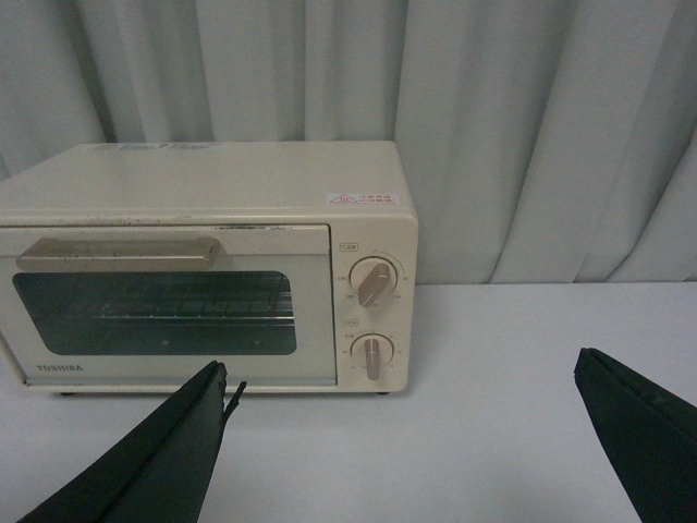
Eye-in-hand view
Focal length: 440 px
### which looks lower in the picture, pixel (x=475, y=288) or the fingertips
The fingertips.

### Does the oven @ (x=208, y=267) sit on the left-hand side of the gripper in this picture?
Yes.

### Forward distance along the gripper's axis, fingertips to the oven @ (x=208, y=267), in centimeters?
17.6

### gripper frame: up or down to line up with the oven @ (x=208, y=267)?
down

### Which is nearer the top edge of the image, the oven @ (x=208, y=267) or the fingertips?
The oven @ (x=208, y=267).

